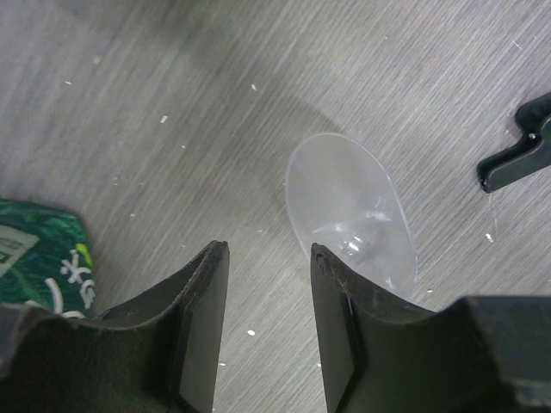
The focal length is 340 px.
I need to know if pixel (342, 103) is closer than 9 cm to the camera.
nope
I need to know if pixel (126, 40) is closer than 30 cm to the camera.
yep
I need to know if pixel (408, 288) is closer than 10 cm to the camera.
nope
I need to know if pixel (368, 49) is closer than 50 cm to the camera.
yep
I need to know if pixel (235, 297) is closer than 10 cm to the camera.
nope
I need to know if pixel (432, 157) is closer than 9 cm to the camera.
nope
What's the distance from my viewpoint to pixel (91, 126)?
20.3 cm
